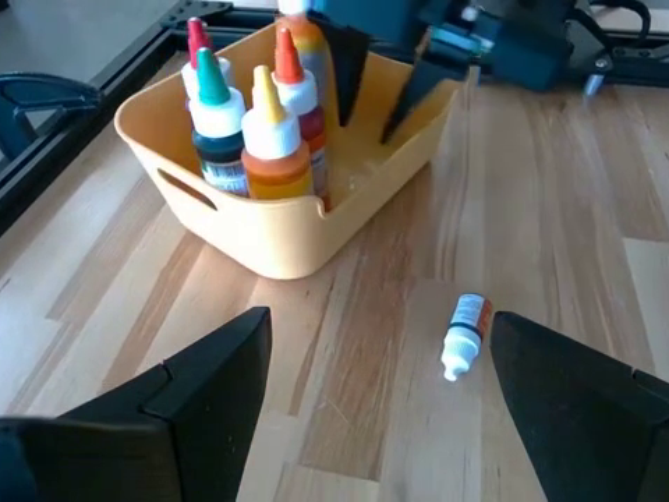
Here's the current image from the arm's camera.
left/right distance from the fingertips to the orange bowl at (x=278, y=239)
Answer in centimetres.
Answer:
left: 4.8 cm
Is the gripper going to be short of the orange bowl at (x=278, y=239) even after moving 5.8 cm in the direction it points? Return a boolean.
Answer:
true
